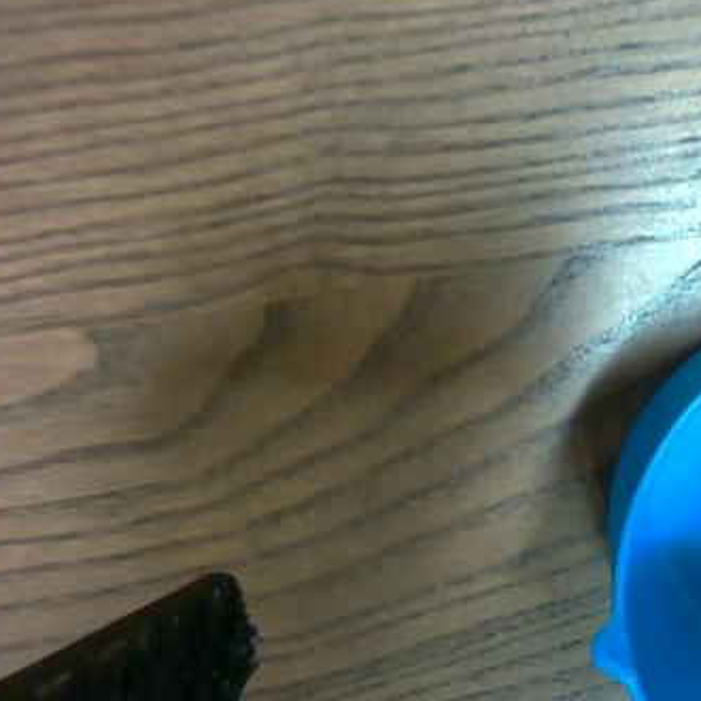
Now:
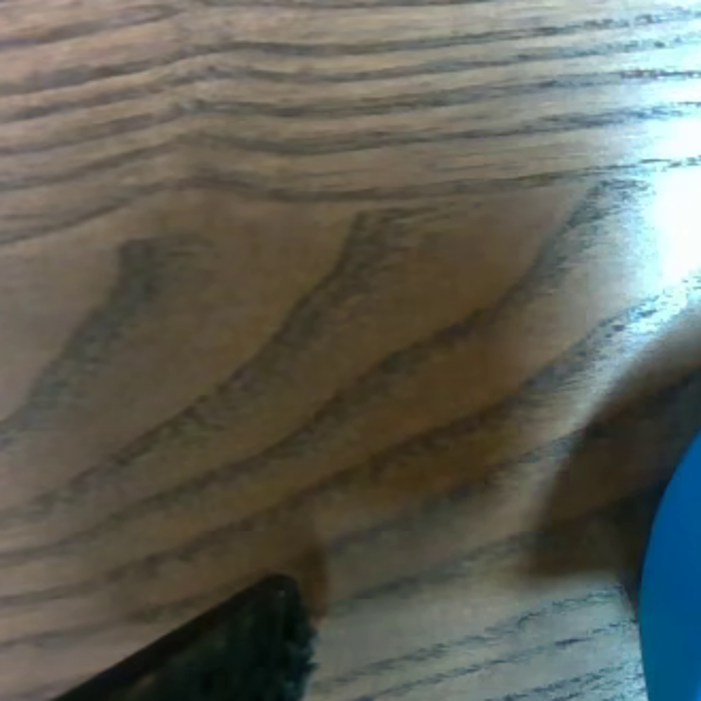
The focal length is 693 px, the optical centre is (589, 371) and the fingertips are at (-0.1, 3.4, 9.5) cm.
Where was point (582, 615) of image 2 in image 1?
[569, 551]
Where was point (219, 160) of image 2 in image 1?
[329, 250]
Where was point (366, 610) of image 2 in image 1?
[420, 548]
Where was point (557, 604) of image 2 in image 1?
[551, 543]
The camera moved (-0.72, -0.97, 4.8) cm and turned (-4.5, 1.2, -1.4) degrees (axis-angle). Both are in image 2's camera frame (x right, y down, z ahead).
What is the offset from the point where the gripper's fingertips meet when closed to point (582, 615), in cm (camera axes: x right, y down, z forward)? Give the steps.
In image 1: (569, 551)
Lens distortion: small
Corrected for the turn = (569, 551) rotated by (4.5, -1.2, 1.4) degrees = (551, 493)
Parallax in y = 493 - 615 = -122 px
Pixels from centre = 493 - 371 = 122 px
Depth = (focal length * move down - pixels from centre * move ahead) / parallax = (693 * (-0.97) - 122 * 4.8) / (-122) = (-672.21 - 585.6) / (-122) = -1257.81 / (-122) = 10.3 cm
Right of the camera = (x - centre x) * depth / focal length = (582 - 589) * 10.3 / 693 = -0.1 cm
Down from the camera = (y - centre y) * depth / focal length = (615 - 371) * 10.3 / 693 = 3.6 cm
From the fingertips = (right, down, depth) - fingertips = (-0.1, 3.6, 10.3) - (-0.1, 3.4, 9.5) = (0.0, 0.2, 0.8) cm
Between the fingers? maybe
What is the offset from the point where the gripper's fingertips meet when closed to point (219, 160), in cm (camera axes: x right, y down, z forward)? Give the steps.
In image 1: (329, 250)
Lens distortion: small
Corrected for the turn = (329, 250) rotated by (4.5, -1.2, 1.4) degrees = (311, 185)
Parallax in x = 311 - 219 = 92 px
Pixels from centre = 311 - 589 = -278 px
Depth = (focal length * move right - pixels from centre * move ahead) / parallax = (693 * (-0.72) - (-278) * 4.8) / 92 = (-498.96 - (-1334.4)) / 92 = 835.44 / 92 = 9.1 cm
Right of the camera = (x - centre x) * depth / focal length = (219 - 589) * 9.1 / 693 = -4.9 cm
Down from the camera = (y - centre y) * depth / focal length = (160 - 371) * 9.1 / 693 = -2.8 cm
From the fingertips = (right, down, depth) - fingertips = (-4.9, -2.8, 9.1) - (-0.1, 3.4, 9.5) = (-4.8, -6.2, -0.4) cm
Between the fingers? no
